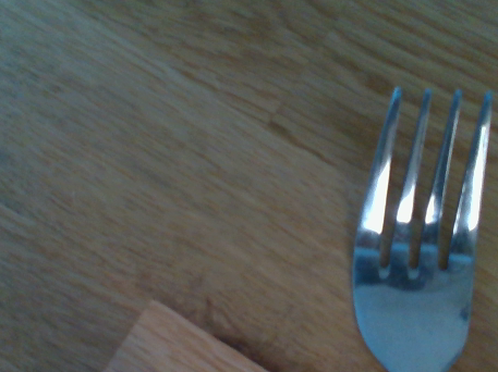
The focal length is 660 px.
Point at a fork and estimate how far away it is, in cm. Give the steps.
Location: (412, 310)
Edges: (353, 288), (471, 300)
Span in pixels = sqrt((471 - 353)**2 + (300 - 288)**2) = 119 px
True span ~ 2.5 cm
Distance from the camera = focal length * true span / span in pixels = 660 * 2.5 / 119 = 13.9 cm
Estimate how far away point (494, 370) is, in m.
0.15
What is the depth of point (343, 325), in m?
0.15
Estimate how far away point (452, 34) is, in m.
0.16
